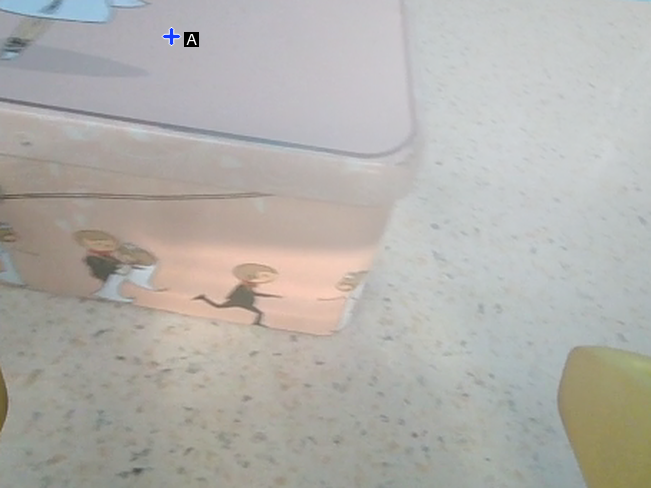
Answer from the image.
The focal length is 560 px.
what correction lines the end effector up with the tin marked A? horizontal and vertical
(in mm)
31 millimeters left, 36 millimeters up
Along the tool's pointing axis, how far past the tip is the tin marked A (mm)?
roughly 92 millimeters
